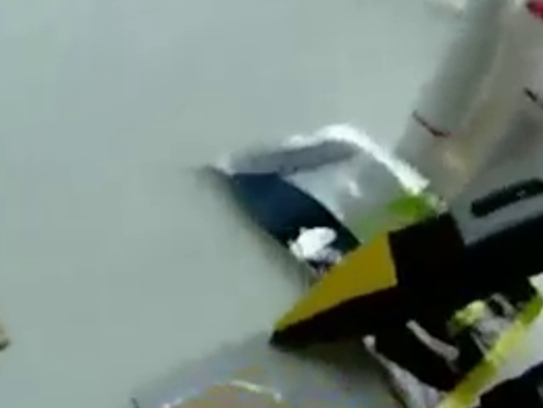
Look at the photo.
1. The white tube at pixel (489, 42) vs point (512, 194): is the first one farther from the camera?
yes
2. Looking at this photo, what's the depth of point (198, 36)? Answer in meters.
I'd estimate 0.331 meters.
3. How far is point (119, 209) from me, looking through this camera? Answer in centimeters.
17.4 centimeters or so.
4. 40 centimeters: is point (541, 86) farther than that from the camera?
no
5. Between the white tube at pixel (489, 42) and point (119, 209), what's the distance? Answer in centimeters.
I'd say 20.1 centimeters.
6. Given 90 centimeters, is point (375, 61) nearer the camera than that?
yes
